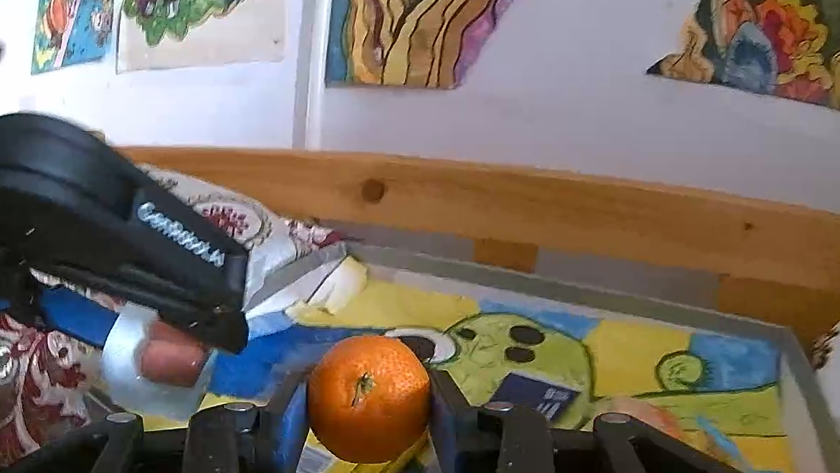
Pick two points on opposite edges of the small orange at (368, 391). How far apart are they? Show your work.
Actual span ≈ 3.2 cm
Opposite edges: (368, 336), (368, 462)
Span in pixels = 462 − 336 = 126 px
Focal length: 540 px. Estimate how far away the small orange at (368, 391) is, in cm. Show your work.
Distance from the camera = focal length × actual span ÷ span in pixels = 540 × 3.2 ÷ 126 = 13.7 cm
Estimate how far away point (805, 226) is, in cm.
28.5
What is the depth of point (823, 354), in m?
0.238
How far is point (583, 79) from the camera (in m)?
0.404
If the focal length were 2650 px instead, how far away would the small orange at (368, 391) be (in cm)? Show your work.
Distance from the camera = focal length × actual span ÷ span in pixels = 2650 × 3.2 ÷ 126 = 67.3 cm
